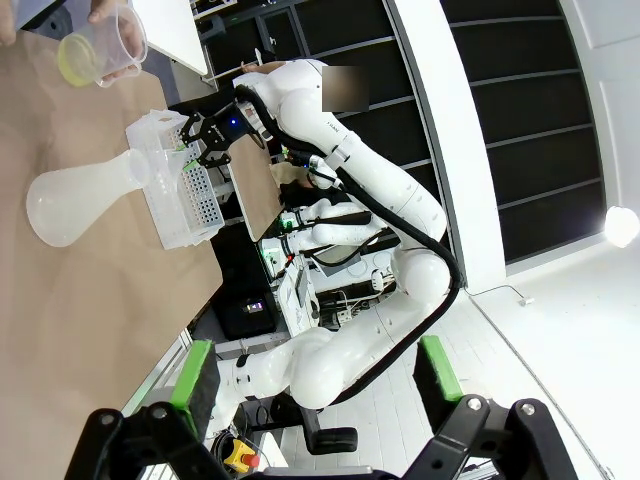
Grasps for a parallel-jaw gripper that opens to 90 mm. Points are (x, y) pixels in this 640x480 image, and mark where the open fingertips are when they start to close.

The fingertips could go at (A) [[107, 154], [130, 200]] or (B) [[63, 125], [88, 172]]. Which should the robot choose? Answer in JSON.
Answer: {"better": "A", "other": "finger_hits_object"}

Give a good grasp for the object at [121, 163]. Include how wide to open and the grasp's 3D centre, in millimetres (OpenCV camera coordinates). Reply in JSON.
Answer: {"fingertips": [[114, 146], [122, 207]], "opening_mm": 79, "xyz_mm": [-233, -81, 371]}

